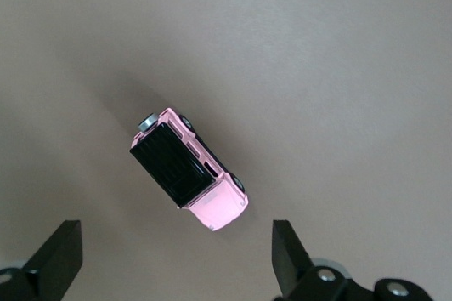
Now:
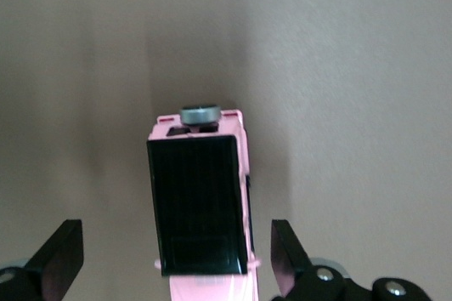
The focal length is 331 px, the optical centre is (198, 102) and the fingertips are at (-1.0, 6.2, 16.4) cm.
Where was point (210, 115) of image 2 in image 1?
[152, 119]
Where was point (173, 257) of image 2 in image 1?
[177, 194]
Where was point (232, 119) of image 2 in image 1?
[165, 114]
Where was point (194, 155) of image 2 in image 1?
[152, 142]
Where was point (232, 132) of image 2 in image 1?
[166, 120]
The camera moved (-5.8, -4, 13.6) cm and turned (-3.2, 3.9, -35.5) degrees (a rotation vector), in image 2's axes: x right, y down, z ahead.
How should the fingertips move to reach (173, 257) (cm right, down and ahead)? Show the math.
Match in image 1: (177, 194)
Lens distortion: small
Corrected for the turn = (177, 194) rotated by (3.2, -3.9, 35.5) degrees = (112, 141)
Disparity in y = 141 - 257 = -116 px
Pixels from centre = 141 - 102 = 39 px
Depth = (focal length · move down - pixels from centre · move ahead) / disparity = (331 · (-4) - 39 · 13.6) / (-116) = (-1324 - 530.4) / (-116) = -1854.4 / (-116) = 16.0 cm
Right of the camera = (x - centre x) · depth / focal length = (173 - 198) · 16.0 / 331 = -1.2 cm
Down from the camera = (y - centre y) · depth / focal length = (257 - 102) · 16.0 / 331 = 7.5 cm
Offset = (right, down, depth) - fingertips = (-1.2, 7.5, 16.0) - (-1.0, 6.2, 16.4) = (-0.2, 1.3, -0.4) cm
Is that point where the fingertips would close? maybe
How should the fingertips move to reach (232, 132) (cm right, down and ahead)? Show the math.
Match in image 1: (166, 120)
Lens distortion: small
Corrected for the turn = (166, 120) rotated by (3.2, -3.9, 35.5) degrees = (145, 74)
Disparity in x = 145 - 232 = -87 px
Pixels from centre = 145 - 198 = -53 px
Depth = (focal length · move right - pixels from centre · move ahead) / disparity = (331 · (-5.8) - (-53) · 13.6) / (-87) = (-1919.8 - (-720.8)) / (-87) = -1199 / (-87) = 13.8 cm
Right of the camera = (x - centre x) · depth / focal length = (232 - 198) · 13.8 / 331 = 1.4 cm
Down from the camera = (y - centre y) · depth / focal length = (132 - 102) · 13.8 / 331 = 1.3 cm
Offset = (right, down, depth) - fingertips = (1.4, 1.3, 13.8) - (-1.0, 6.2, 16.4) = (2.4, -4.9, -2.6) cm
Is that point where the fingertips would close? no
